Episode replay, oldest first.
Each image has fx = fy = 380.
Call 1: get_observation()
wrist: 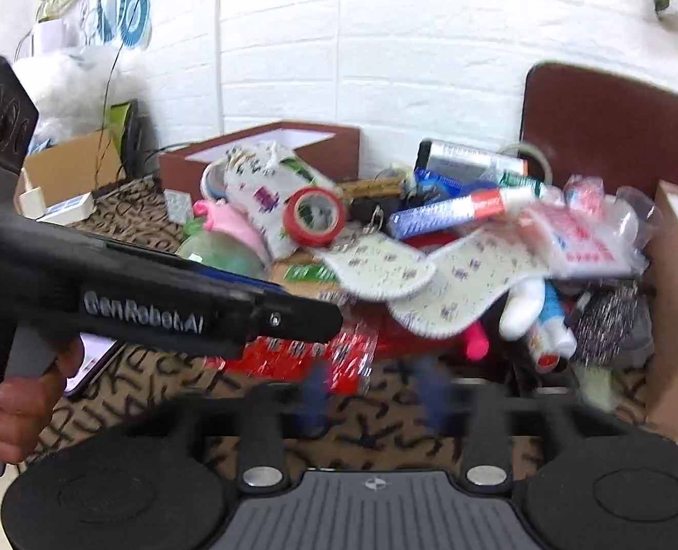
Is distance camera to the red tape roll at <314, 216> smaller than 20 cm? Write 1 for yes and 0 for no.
0
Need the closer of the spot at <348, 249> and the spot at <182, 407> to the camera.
spot at <182, 407>
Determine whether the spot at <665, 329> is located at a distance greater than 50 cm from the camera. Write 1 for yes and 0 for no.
0
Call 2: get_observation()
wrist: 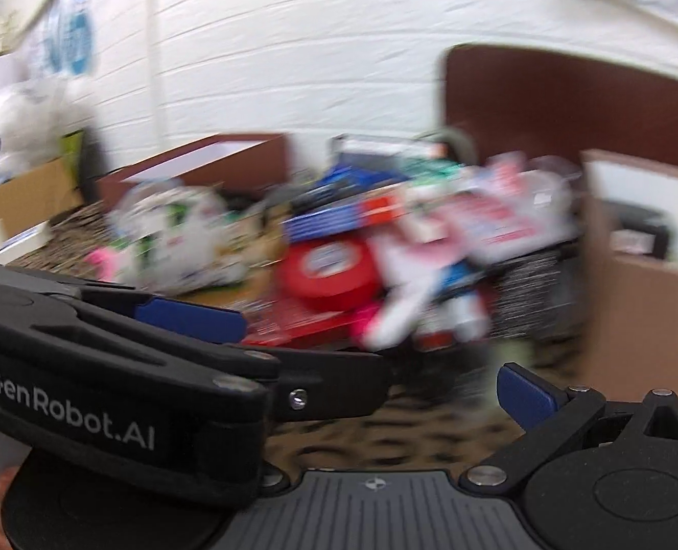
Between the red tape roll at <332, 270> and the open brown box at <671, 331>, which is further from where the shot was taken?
red tape roll
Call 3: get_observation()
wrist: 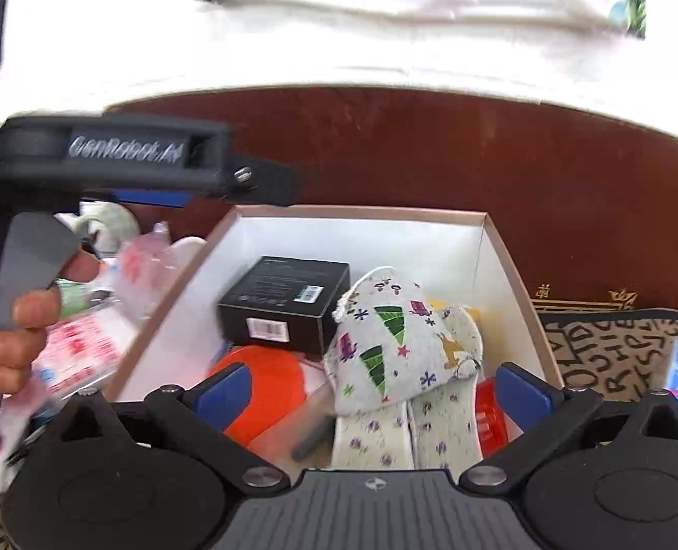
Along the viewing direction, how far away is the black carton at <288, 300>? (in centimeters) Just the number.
34.2
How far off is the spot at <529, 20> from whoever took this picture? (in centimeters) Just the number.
27.4
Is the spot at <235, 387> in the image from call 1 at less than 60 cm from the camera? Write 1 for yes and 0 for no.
1
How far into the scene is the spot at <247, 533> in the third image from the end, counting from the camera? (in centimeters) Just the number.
4.3
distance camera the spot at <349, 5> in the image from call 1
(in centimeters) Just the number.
52.6
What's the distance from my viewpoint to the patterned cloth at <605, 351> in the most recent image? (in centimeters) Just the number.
34.3
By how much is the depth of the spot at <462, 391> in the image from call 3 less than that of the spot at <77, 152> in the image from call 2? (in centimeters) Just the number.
65.1
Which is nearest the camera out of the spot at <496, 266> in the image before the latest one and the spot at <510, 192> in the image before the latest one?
spot at <496, 266> in the image before the latest one
